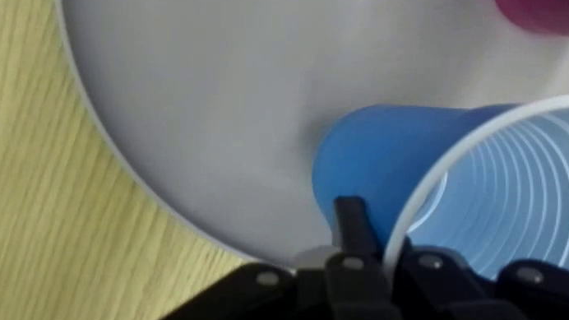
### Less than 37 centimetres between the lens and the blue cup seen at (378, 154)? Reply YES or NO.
YES

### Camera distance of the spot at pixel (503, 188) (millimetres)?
About 215 millimetres from the camera.

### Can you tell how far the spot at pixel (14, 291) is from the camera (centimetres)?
It's about 27.1 centimetres away.

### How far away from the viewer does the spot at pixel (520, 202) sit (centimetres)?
The depth is 20.7 centimetres.

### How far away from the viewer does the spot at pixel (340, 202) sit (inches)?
Estimated at 6.4 inches.

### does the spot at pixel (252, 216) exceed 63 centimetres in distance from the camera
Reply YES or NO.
NO

